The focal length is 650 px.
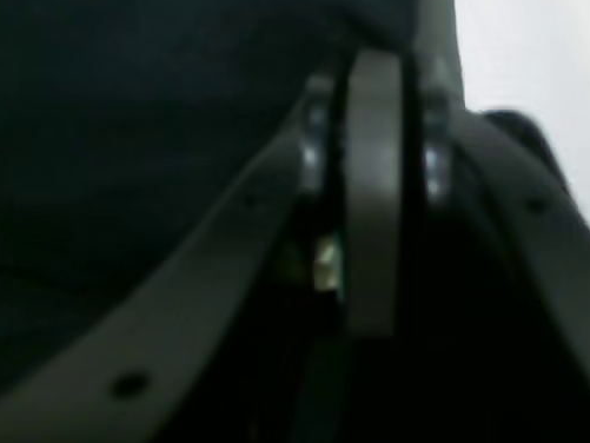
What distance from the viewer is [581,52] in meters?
0.15

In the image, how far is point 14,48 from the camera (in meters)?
0.18

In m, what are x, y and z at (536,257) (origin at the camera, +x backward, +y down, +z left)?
(-0.072, 0.004, -0.028)

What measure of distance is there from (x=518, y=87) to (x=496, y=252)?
92mm

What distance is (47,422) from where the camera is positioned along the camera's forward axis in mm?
58

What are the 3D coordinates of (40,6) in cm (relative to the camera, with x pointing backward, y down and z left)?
(-18.1, -5.9, 6.8)

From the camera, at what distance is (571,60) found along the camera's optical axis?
15.3 centimetres

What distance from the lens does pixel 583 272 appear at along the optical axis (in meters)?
0.07

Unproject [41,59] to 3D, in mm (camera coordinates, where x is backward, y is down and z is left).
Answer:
(-181, -44, 67)

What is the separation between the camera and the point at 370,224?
9.5 centimetres

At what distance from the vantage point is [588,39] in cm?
15.1

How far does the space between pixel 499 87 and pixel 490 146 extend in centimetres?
7.2

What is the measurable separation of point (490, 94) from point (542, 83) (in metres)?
0.01

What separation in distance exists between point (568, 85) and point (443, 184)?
8.1 centimetres

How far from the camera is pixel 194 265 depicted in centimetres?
7.8

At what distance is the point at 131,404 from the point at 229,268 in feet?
0.07

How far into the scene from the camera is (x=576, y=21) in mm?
152
